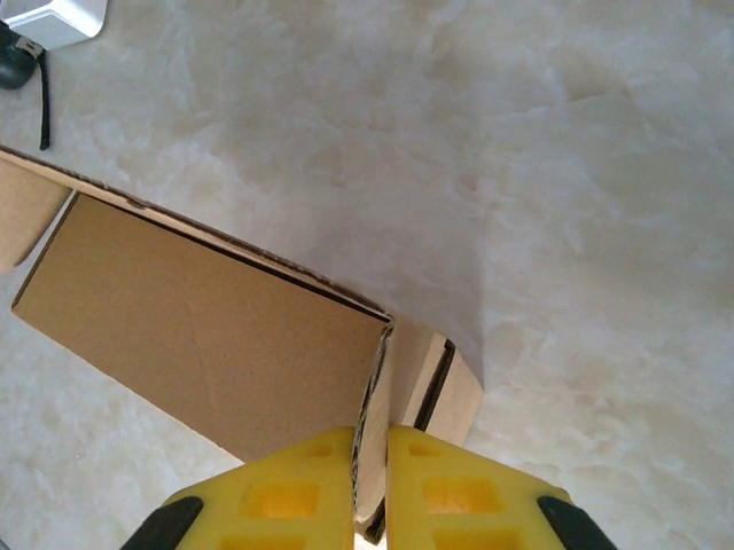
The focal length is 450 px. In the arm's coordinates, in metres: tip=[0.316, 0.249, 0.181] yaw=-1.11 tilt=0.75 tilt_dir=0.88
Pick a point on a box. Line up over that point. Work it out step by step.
Box: at (258, 352)
Spot straight below the gripper: (473, 407)
Error right in the image ≈ -0.036 m
Error up in the image ≈ 0.022 m
Image right, in the arm's axes = (cos(yaw), sin(yaw)) = (cos(-1.11), sin(-1.11)) = (0.445, -0.896)
Image up, in the arm's axes = (-sin(yaw), cos(yaw)) = (0.896, 0.445)
Move = error right · image right + error up · image up = -0.036 · (0.445, -0.896) + 0.022 · (0.896, 0.445) = (0.004, 0.042) m
Target = tip + move = (0.316, 0.249) + (0.004, 0.042) = (0.320, 0.291) m
Distance to move = √(0.004² + 0.042²) = 0.042 m
Lined up before the move (within 0.02 m)? 0.042 ≥ 0.02, so no
